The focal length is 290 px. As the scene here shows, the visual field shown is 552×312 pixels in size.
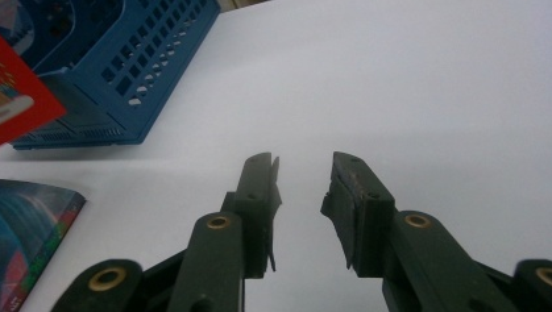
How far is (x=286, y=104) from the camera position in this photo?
0.847 feet

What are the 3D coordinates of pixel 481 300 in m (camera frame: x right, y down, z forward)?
(0.034, 0.024, 0.047)

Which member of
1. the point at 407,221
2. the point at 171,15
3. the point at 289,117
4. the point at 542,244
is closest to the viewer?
the point at 407,221

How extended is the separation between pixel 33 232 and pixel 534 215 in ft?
1.159

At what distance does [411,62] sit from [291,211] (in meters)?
0.158

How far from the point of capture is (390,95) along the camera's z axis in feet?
0.730

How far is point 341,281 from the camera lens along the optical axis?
0.158m

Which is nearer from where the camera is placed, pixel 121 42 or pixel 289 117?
pixel 289 117

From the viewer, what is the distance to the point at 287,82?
0.906 feet

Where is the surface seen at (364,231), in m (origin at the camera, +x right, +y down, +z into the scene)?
(0.023, 0.019, 0.074)

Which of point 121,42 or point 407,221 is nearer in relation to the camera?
point 407,221

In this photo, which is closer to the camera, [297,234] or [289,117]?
[297,234]

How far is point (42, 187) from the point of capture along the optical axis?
0.267 m

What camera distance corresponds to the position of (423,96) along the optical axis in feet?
0.692

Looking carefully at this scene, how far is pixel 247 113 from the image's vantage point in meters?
0.270

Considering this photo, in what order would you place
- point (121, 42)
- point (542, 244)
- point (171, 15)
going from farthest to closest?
1. point (171, 15)
2. point (121, 42)
3. point (542, 244)

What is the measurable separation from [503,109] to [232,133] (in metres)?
0.202

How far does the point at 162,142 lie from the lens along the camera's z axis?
290 millimetres

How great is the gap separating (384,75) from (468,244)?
0.145 metres

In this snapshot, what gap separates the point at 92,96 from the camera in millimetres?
256

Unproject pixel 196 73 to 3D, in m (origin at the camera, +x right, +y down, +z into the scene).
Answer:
(-0.096, -0.101, 0.349)

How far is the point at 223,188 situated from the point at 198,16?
275mm
